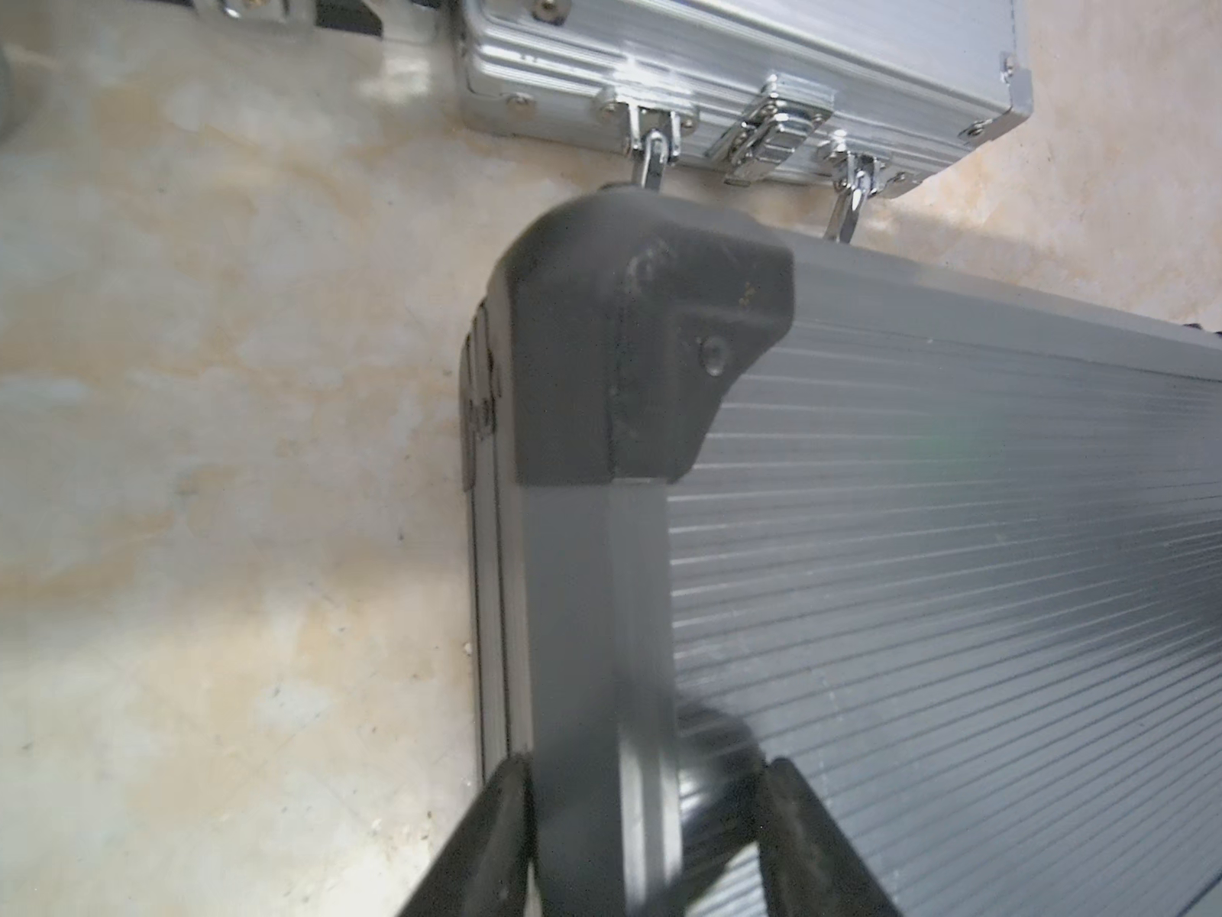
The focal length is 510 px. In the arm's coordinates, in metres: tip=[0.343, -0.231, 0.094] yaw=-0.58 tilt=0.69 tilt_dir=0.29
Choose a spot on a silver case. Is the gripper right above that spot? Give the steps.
Silver case: at (922, 71)
Where the gripper would land: (622, 759)
Error right in the picture ≈ 0.116 m
Error up in the picture ≈ 0.174 m
Picture right, in the arm's axes = (cos(yaw), sin(yaw)) = (cos(-0.58), sin(-0.58)) = (0.836, -0.548)
Picture up, in the arm's axes = (-sin(yaw), cos(yaw)) = (0.548, 0.836)
Move = error right * picture right + error up * picture up = 0.116 * (0.836, -0.548) + 0.174 * (0.548, 0.836) = (0.192, 0.082) m
New position = tip + move = (0.343, -0.231) + (0.192, 0.082) = (0.535, -0.149) m
Distance to move = sqrt(0.192^2 + 0.082^2) = 0.209 m
Lined up (within 0.02 m)? 0.209 >= 0.02, so no
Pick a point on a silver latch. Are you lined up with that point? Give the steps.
Silver latch: at (790, 106)
Where the gripper would land: (622, 759)
Error right in the picture ≈ 0.075 m
Error up in the picture ≈ 0.159 m
Picture right, in the arm's axes = (cos(yaw), sin(yaw)) = (cos(-0.58), sin(-0.58)) = (0.836, -0.548)
Picture up, in the arm's axes = (-sin(yaw), cos(yaw)) = (0.548, 0.836)
Move = error right * picture right + error up * picture up = 0.075 * (0.836, -0.548) + 0.159 * (0.548, 0.836) = (0.150, 0.092) m
New position = tip + move = (0.343, -0.231) + (0.150, 0.092) = (0.493, -0.139) m
Distance to move = sqrt(0.150^2 + 0.092^2) = 0.176 m
Lined up (within 0.02 m)? 0.176 >= 0.02, so no
